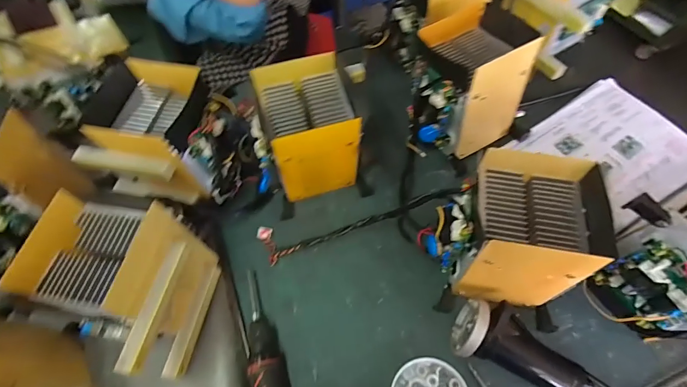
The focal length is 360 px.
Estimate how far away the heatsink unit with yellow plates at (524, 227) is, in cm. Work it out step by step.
Opposite edges: (463, 257), (617, 256)
Physical span ≈ 20.3 cm
Span in the image = √((617 - 463)² + (257 - 256)²) = 154 px
Distance from the camera = focal length × physical span / span in the image = 360 × 20.3 / 154 = 47.5 cm
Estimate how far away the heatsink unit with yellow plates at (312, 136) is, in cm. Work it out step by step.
Opposite edges: (294, 59), (333, 191)
Physical span ≈ 21.4 cm
Span in the image = √((333 - 294)² + (191 - 59)²) = 138 px
Distance from the camera = focal length × physical span / span in the image = 360 × 21.4 / 138 = 55.8 cm
